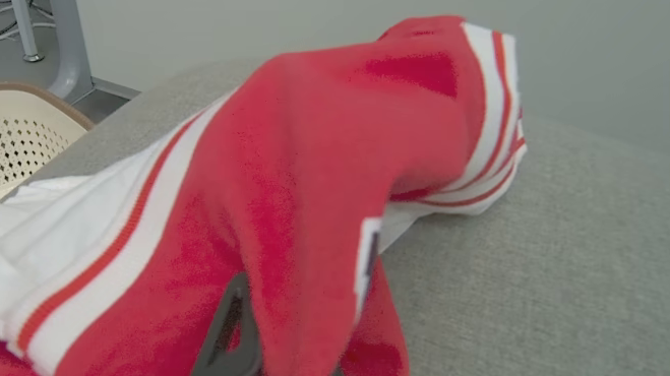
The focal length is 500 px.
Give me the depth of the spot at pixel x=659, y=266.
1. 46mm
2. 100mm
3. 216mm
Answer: 3. 216mm
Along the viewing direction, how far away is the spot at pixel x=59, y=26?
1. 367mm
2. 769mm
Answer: 2. 769mm
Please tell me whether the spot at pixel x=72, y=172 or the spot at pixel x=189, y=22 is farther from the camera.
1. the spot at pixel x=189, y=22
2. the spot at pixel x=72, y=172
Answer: 1. the spot at pixel x=189, y=22
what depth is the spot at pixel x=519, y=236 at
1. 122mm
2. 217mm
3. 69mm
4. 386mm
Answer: 2. 217mm
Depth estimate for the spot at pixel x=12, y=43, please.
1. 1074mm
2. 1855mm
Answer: 1. 1074mm
